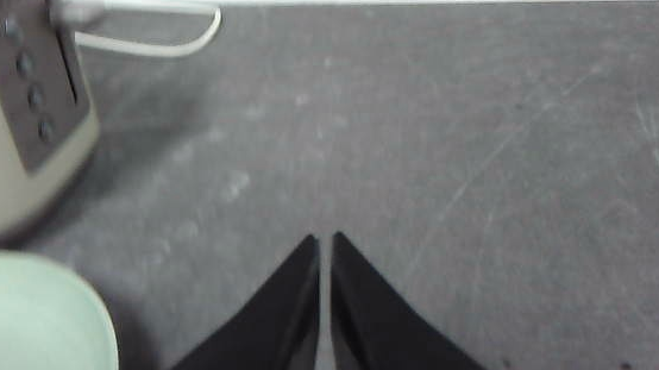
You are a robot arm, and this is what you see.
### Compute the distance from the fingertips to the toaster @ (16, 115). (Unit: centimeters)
25.2 cm

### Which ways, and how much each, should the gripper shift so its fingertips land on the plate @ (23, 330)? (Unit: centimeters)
left 15.1 cm, down 12.4 cm, forward 11.1 cm

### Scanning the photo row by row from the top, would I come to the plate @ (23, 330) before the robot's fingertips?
no

